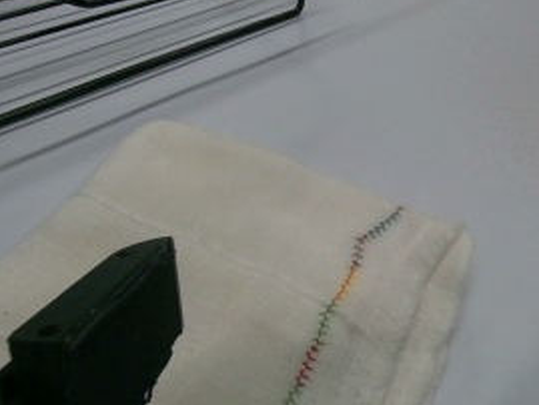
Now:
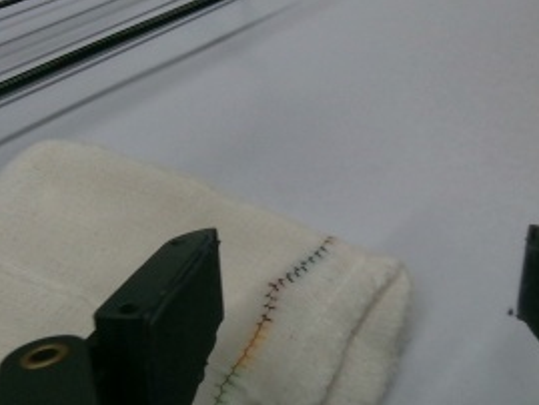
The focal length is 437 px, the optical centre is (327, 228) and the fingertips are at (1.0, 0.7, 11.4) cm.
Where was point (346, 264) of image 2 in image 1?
[418, 225]
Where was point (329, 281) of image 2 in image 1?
[405, 238]
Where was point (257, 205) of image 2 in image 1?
[338, 179]
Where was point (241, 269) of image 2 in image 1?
[330, 227]
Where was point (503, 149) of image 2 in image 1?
[529, 151]
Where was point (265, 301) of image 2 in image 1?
[354, 251]
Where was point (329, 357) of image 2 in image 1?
[410, 295]
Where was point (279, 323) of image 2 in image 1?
[367, 268]
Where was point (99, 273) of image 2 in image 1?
[212, 225]
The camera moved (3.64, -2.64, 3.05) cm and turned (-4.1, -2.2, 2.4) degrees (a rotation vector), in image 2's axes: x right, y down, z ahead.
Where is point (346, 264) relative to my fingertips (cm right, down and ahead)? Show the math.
Same point in image 1: (418, 225)
Lens distortion: small
Corrected for the turn = (418, 225) rotated by (4.1, 2.2, -2.4) degrees = (435, 189)
Disparity in x = 435 - 346 = 89 px
Pixels from centre = 435 - 327 = 108 px
Depth = (focal length * move right - pixels from centre * move ahead) / disparity = (437 * 3.64 - 108 * 3.05) / 89 = (1590.68 - 329.4) / 89 = 1261.28 / 89 = 14.2 cm
Right of the camera = (x - centre x) * depth / focal length = (346 - 327) * 14.2 / 437 = 0.6 cm
Down from the camera = (y - centre y) * depth / focal length = (264 - 228) * 14.2 / 437 = 1.2 cm
From the fingertips = (right, down, depth) - fingertips = (0.6, 1.2, 14.2) - (1.0, 0.7, 11.4) = (-0.4, 0.5, 2.8) cm
Is that point where the fingertips would close? no
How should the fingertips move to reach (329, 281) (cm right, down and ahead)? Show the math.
Same point in image 1: (405, 238)
Lens distortion: small
Corrected for the turn = (405, 238) rotated by (4.1, 2.2, -2.4) degrees = (422, 203)
Disparity in x = 422 - 329 = 93 px
Pixels from centre = 422 - 327 = 95 px
Depth = (focal length * move right - pixels from centre * move ahead) / disparity = (437 * 3.64 - 95 * 3.05) / 93 = (1590.68 - 289.75) / 93 = 1300.93 / 93 = 14.0 cm
Right of the camera = (x - centre x) * depth / focal length = (329 - 327) * 14.0 / 437 = 0.1 cm
Down from the camera = (y - centre y) * depth / focal length = (281 - 228) * 14.0 / 437 = 1.7 cm
From the fingertips = (right, down, depth) - fingertips = (0.1, 1.7, 14.0) - (1.0, 0.7, 11.4) = (-0.9, 1.0, 2.6) cm
Is that point where the fingertips would close? no
